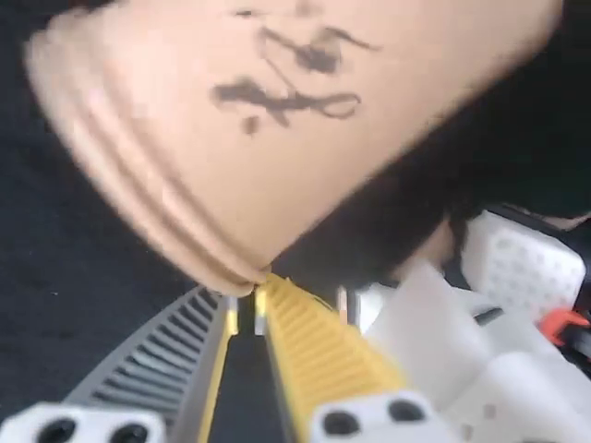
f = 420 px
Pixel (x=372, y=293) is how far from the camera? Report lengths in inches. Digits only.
7.7
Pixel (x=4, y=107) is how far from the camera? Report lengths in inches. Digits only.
5.6
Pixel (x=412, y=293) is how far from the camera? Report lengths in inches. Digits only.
7.3
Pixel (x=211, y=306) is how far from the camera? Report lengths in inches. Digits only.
4.3
